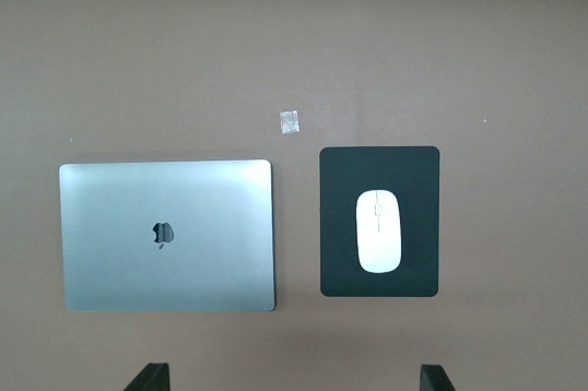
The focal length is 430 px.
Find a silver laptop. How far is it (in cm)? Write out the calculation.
Pixel: (162, 236)
Endpoints: (63, 239), (273, 235)
Size in the image = √((273 − 63)² + (239 − 235)²) = 210 px
Actual size ≈ 30.3 cm
Distance from the camera = focal length × actual size / size in the image = 430 × 30.3 / 210 = 62.0 cm
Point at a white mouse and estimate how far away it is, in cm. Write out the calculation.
Pixel: (378, 226)
Endpoints: (378, 190), (378, 272)
Size in the image = 272 − 190 = 82 px
Actual size ≈ 11.2 cm
Distance from the camera = focal length × actual size / size in the image = 430 × 11.2 / 82 = 58.7 cm
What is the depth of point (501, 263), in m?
0.579
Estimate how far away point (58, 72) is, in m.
0.597
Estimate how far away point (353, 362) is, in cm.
59.7
